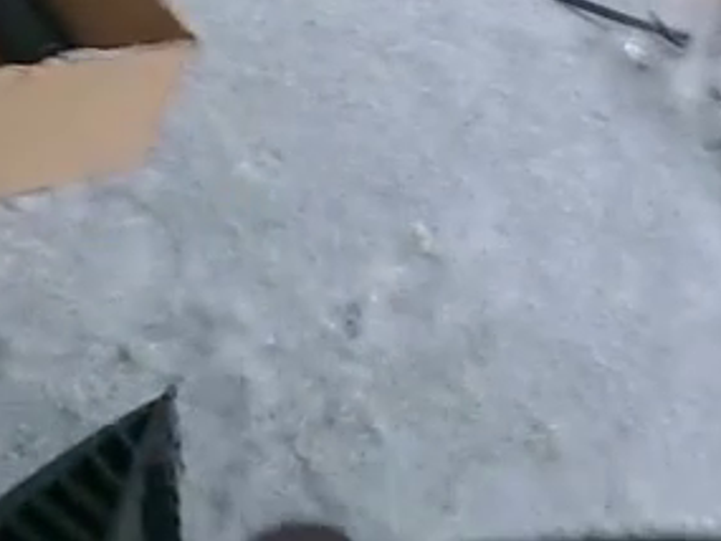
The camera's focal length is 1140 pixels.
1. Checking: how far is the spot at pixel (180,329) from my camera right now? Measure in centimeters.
I'd say 29.3 cm.
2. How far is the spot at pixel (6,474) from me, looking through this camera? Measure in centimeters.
That's 24.3 cm.
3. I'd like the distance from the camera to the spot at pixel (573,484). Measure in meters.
Depth: 0.327 m.
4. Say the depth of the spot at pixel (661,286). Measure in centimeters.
Depth: 41.4 cm.
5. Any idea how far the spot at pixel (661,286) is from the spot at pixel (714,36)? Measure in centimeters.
About 21.0 cm apart.
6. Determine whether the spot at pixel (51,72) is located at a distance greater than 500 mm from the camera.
No.
